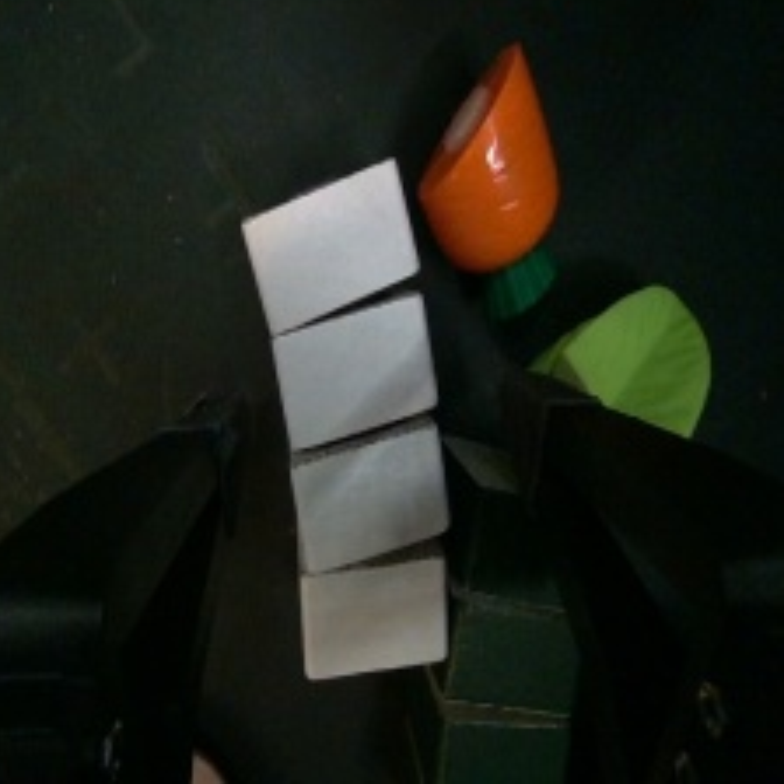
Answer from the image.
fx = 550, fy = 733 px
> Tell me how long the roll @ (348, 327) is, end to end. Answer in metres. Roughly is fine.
0.04 m
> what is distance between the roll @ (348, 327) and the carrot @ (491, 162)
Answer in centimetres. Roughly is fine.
5 cm
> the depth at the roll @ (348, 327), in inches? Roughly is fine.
5 in
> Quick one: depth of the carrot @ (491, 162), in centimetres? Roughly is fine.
14 cm
